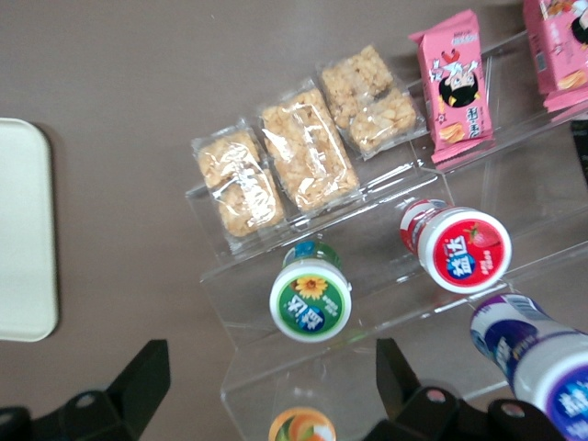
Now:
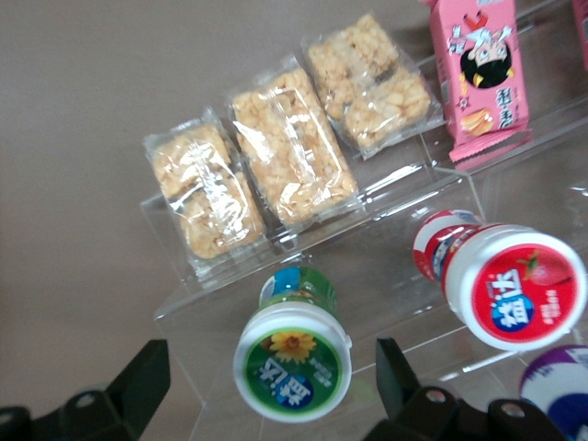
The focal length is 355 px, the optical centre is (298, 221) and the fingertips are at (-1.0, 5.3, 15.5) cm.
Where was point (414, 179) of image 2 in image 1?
[405, 176]
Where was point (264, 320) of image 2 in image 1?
[291, 269]
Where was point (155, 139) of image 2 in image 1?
[200, 141]
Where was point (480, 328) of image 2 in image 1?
[439, 277]
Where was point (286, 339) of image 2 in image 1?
[307, 282]
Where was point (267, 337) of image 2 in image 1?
[294, 281]
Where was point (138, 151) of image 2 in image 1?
[183, 150]
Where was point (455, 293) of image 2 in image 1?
[423, 253]
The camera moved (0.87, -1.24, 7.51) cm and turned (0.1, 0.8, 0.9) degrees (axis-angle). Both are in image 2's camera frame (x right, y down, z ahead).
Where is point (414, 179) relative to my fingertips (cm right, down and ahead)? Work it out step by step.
Same point in image 1: (405, 176)
Lens distortion: small
With the camera's turn undone = (405, 176) rotated by (-0.1, -0.8, -0.9) degrees = (399, 175)
Parallax in x = 399 - 414 = -15 px
Pixels from centre = 399 - 298 = 101 px
Depth = (focal length × move right - pixels from centre × move ahead) / parallax = (355 × 0.87 - 101 × 7.51) / (-15) = (308.85 - 758.51) / (-15) = -449.66 / (-15) = 30.0 cm
Right of the camera = (x - centre x) × depth / focal length = (414 - 298) × 30.0 / 355 = 9.8 cm
Down from the camera = (y - centre y) × depth / focal length = (179 - 221) × 30.0 / 355 = -3.5 cm
From the fingertips = (right, down, depth) - fingertips = (9.8, -3.5, 30.0) - (-1.0, 5.3, 15.5) = (10.8, -8.8, 14.5) cm
Would closing now pinch that exact spot? no
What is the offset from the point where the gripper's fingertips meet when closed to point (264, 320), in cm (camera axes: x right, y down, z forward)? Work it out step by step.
Same point in image 1: (291, 269)
Lens distortion: small
With the camera's turn undone = (291, 269) rotated by (-0.1, -0.8, -0.9) degrees = (287, 270)
Parallax in y = 270 - 320 = -50 px
Pixels from centre = 270 - 221 = 49 px
Depth = (focal length × move down - pixels from centre × move ahead) / parallax = (355 × (-1.24) - 49 × 7.51) / (-50) = (-440.2 - 367.99) / (-50) = -808.19 / (-50) = 16.2 cm
Right of the camera = (x - centre x) × depth / focal length = (264 - 298) × 16.2 / 355 = -1.6 cm
Down from the camera = (y - centre y) × depth / focal length = (320 - 221) × 16.2 / 355 = 4.5 cm
From the fingertips = (right, down, depth) - fingertips = (-1.6, 4.5, 16.2) - (-1.0, 5.3, 15.5) = (-0.6, -0.8, 0.7) cm
Would closing now pinch that exact spot? maybe
